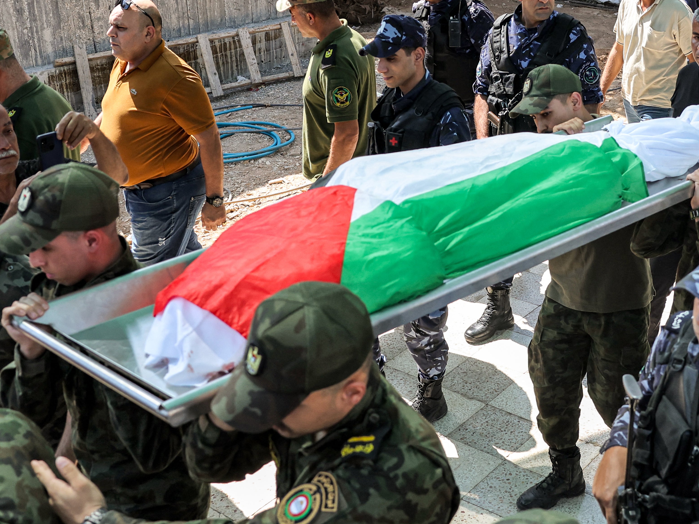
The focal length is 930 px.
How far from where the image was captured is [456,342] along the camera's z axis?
17.2 ft

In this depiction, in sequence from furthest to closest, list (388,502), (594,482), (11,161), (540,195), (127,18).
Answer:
(127,18), (11,161), (540,195), (594,482), (388,502)

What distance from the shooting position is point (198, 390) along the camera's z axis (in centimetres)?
221

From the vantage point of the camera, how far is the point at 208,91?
1074cm

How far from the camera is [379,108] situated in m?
4.63

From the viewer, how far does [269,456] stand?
2.45 metres

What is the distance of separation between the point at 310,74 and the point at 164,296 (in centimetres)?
255

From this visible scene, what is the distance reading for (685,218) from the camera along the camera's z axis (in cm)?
339

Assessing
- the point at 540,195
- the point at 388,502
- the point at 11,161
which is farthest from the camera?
the point at 11,161

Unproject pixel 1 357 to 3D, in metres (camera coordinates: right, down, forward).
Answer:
(-1.08, 0.30, 3.02)

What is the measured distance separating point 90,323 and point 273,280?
58cm

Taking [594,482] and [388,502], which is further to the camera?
[594,482]

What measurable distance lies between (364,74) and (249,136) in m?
4.69

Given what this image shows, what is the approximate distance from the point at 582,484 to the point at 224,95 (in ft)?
24.8

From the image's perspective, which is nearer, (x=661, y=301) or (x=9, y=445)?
(x=9, y=445)

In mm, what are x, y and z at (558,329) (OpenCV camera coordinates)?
(845, 273, 3705)

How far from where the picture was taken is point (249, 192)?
7.91 meters

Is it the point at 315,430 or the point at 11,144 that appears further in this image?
the point at 11,144

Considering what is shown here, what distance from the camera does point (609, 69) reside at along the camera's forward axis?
627 cm

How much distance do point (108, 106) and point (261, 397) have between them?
10.9ft

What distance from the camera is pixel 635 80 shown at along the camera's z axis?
19.7 feet

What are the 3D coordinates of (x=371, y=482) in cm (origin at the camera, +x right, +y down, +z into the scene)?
(5, 46, 192)

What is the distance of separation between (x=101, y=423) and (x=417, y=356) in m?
2.06
